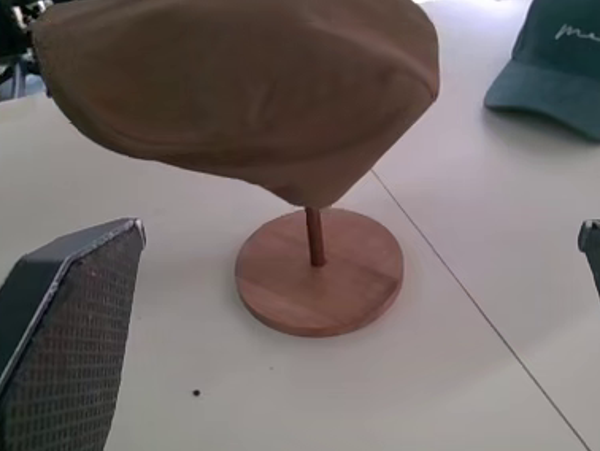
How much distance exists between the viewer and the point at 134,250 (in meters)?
0.100

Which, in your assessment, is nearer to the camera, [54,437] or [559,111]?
[54,437]

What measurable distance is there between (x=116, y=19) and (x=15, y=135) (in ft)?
1.590

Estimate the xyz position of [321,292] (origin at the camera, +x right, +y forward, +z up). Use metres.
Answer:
(0.017, 0.499, -0.053)

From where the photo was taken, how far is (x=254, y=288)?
1.667 feet

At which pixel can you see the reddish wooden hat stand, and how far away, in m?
(316,272), 0.515 m

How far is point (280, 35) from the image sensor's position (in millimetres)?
344

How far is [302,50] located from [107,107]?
11.6 centimetres

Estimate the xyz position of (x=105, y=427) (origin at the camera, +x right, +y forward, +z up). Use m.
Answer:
(-0.026, 0.085, -0.027)

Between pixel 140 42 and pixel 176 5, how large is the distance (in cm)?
2.9

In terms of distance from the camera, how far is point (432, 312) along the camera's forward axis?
0.488m

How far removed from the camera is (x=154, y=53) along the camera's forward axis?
0.343m

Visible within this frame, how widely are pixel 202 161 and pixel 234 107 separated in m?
0.039

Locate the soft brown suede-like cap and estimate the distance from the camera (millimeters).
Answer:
[242,75], 350 millimeters

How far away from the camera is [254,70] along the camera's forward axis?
35.0cm

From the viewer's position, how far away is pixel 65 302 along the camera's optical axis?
0.071 meters

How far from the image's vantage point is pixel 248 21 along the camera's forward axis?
1.117 ft

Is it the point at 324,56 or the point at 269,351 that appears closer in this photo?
the point at 324,56

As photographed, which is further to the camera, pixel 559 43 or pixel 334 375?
pixel 559 43
